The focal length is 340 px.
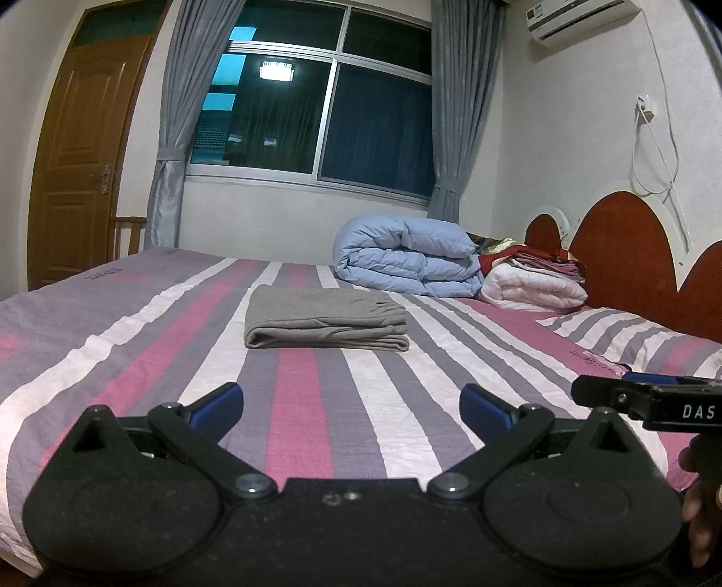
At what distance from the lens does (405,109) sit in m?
1.924

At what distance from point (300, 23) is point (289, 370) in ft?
7.575

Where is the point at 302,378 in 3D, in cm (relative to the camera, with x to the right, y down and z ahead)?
(-6.5, 9.3, 42.6)

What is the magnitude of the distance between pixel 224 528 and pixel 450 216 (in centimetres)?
214.3

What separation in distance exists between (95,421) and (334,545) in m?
0.075

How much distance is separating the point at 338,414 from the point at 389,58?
231.8 centimetres

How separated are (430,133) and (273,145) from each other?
1.034 meters

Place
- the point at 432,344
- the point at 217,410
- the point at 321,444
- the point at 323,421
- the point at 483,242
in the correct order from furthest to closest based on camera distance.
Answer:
the point at 483,242, the point at 432,344, the point at 323,421, the point at 321,444, the point at 217,410

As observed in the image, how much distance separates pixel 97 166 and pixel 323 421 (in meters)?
2.201

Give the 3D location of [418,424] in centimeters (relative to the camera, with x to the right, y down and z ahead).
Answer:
(7.4, 13.1, 35.3)

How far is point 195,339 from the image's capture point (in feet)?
1.641

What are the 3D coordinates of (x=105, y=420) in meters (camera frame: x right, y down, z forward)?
(-0.069, 0.032, 0.071)

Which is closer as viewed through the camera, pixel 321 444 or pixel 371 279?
pixel 321 444

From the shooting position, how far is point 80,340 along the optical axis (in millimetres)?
398

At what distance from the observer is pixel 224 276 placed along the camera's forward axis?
3.330ft

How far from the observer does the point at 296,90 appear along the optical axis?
1769mm

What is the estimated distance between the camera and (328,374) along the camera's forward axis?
449mm

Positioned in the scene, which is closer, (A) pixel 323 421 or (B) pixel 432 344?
(A) pixel 323 421

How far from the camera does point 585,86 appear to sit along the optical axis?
3.743ft

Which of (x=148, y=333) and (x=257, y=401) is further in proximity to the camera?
(x=148, y=333)

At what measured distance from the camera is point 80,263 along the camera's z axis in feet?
5.352

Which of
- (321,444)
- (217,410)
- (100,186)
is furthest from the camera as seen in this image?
(100,186)

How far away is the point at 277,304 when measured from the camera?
0.616 metres
